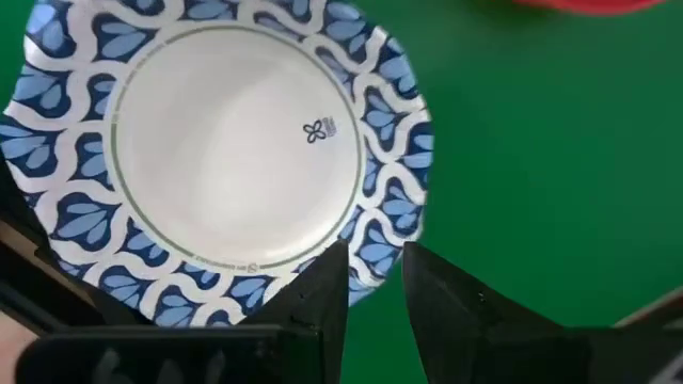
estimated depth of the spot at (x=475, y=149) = 18.9 cm
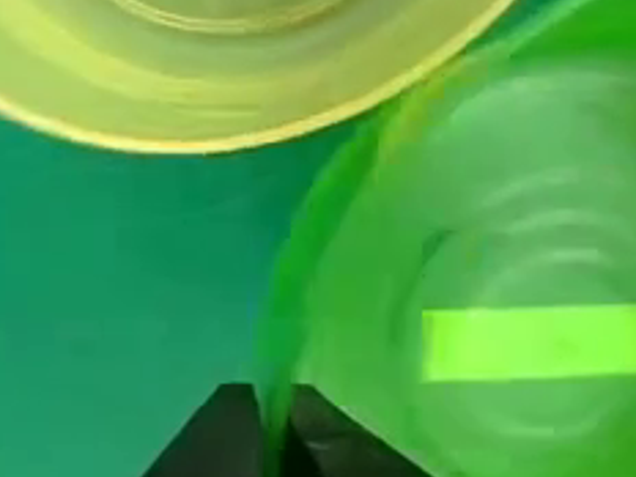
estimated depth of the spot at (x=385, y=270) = 15.1 cm
